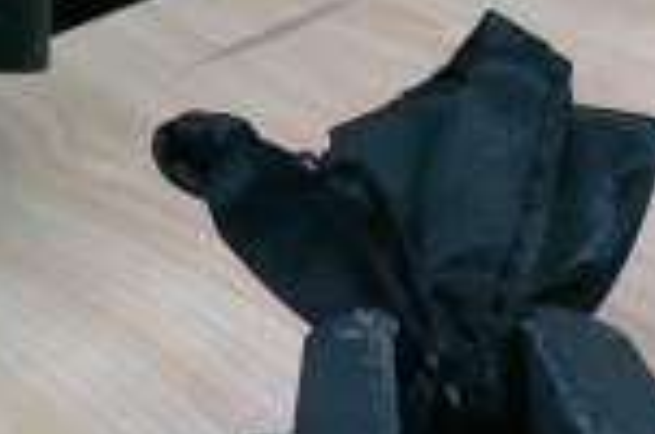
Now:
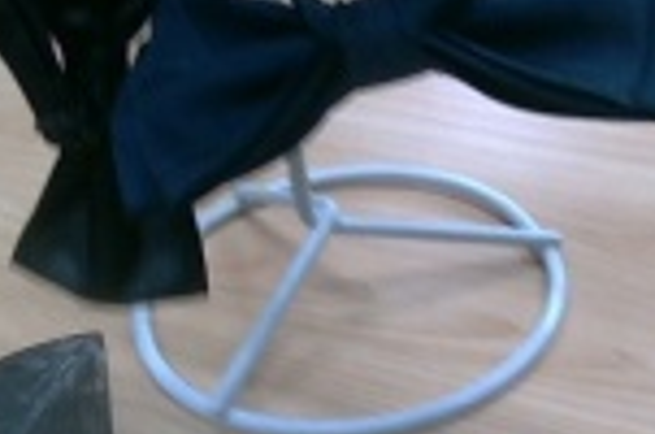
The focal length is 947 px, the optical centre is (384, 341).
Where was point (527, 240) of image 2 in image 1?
out of view
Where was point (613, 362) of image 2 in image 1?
out of view
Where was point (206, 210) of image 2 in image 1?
out of view
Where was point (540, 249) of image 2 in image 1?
out of view
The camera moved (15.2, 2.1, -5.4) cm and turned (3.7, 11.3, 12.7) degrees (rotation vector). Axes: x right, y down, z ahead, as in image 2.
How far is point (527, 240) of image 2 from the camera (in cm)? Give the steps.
In image 1: out of view, so can't triangulate
Depth ≈ 30.3 cm
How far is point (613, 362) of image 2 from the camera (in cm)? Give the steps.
In image 1: out of view, so can't triangulate
Depth ≈ 26.8 cm
